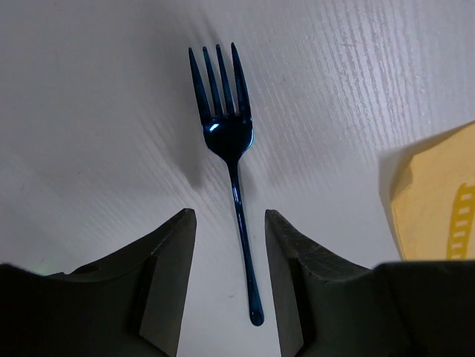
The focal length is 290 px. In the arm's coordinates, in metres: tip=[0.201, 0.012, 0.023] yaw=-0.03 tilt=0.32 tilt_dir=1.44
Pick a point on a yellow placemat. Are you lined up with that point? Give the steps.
Yellow placemat: at (433, 200)
Going straight down, the gripper lands at: (228, 197)
Error right in the image ≈ 0.118 m
Error up in the image ≈ -0.004 m
Image right, in the arm's axes = (cos(yaw), sin(yaw)) = (cos(-0.03), sin(-0.03)) = (1.000, -0.030)
Image up, in the arm's axes = (-sin(yaw), cos(yaw)) = (0.030, 1.000)
Move = error right · image right + error up · image up = 0.118 · (1.000, -0.030) + (-0.004) · (0.030, 1.000) = (0.118, -0.008) m
Goal = tip + move = (0.201, 0.012) + (0.118, -0.008) = (0.319, 0.004) m
Distance to move = √(0.118² + (-0.008)²) = 0.118 m
Lined up (within 0.02 m)? 0.118 ≥ 0.02, so no
